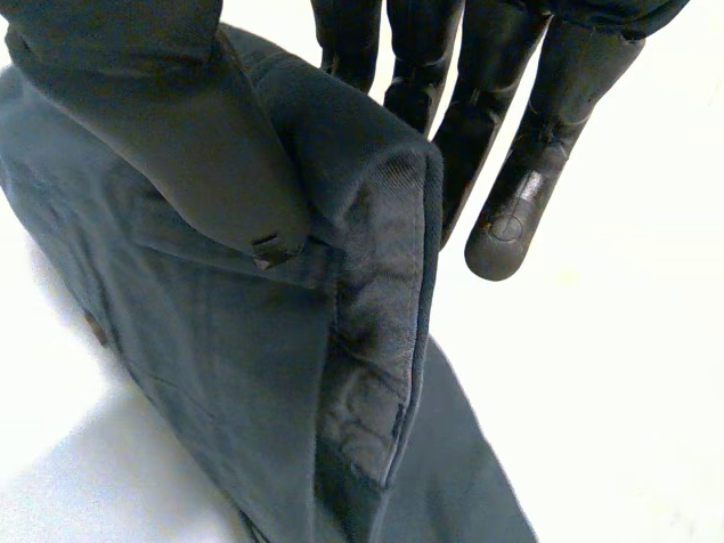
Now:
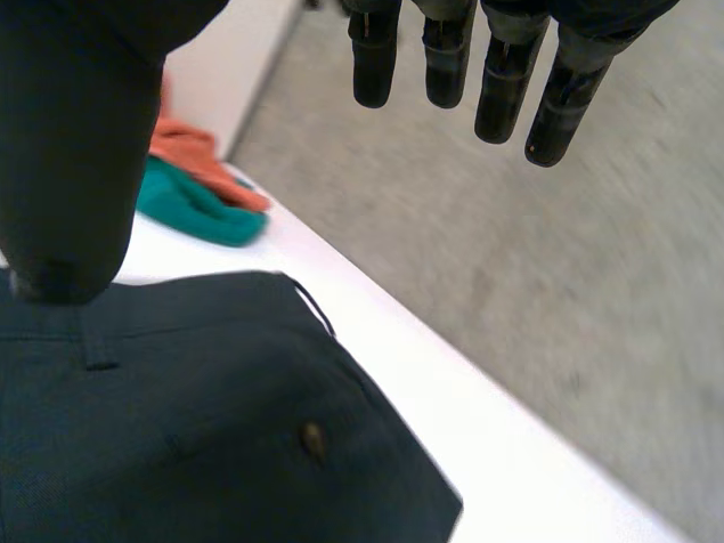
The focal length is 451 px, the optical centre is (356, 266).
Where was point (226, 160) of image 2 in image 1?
out of view
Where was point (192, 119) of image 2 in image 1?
out of view
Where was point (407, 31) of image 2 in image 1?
out of view
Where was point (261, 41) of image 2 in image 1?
out of view
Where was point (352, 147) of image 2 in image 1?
out of view
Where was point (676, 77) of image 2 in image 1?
out of view
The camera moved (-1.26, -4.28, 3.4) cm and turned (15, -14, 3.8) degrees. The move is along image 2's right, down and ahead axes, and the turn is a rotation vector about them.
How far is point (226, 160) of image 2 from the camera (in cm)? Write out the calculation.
Match in image 1: out of view, so can't triangulate
Estimated depth ≈ 96.1 cm
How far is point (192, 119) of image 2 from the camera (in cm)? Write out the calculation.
Match in image 1: out of view, so can't triangulate
Estimated depth ≈ 84.6 cm
